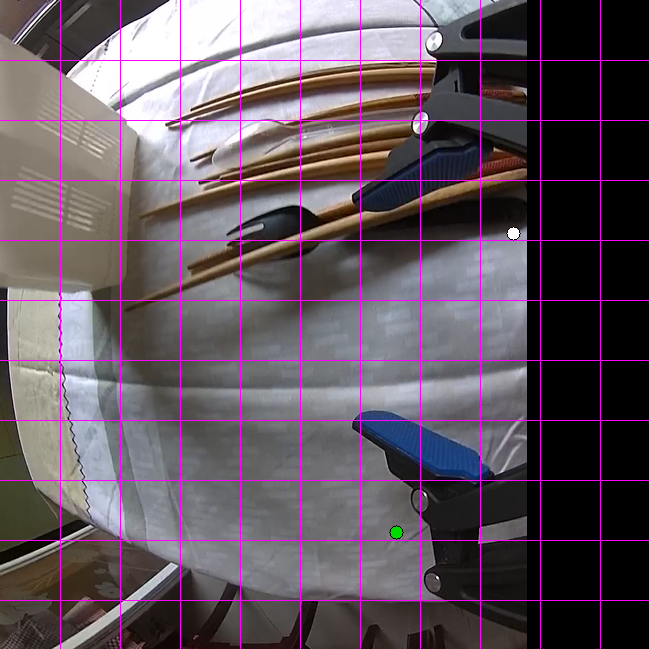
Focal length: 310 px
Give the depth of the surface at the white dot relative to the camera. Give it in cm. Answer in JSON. {"estimate_cm": 11.5}
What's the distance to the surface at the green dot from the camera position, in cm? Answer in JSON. {"estimate_cm": 13.3}
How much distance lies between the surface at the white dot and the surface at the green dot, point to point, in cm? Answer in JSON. {"estimate_cm": 17.0}
